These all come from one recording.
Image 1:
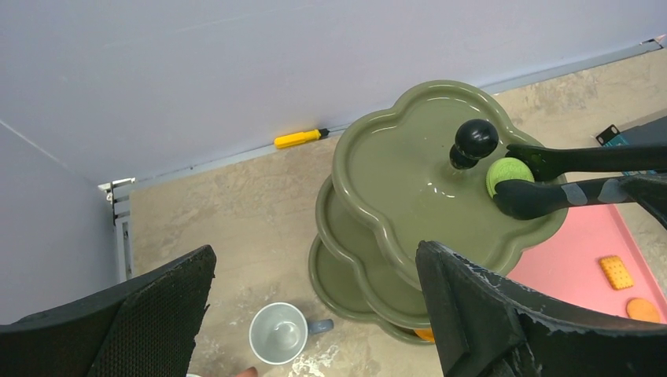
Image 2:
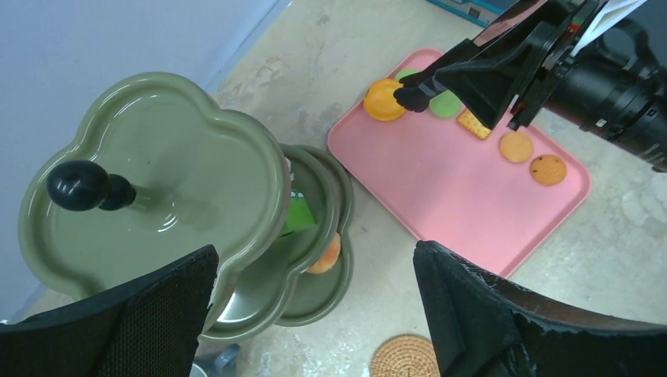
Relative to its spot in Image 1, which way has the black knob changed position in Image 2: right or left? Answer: left
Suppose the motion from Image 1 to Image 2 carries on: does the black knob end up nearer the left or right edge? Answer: left
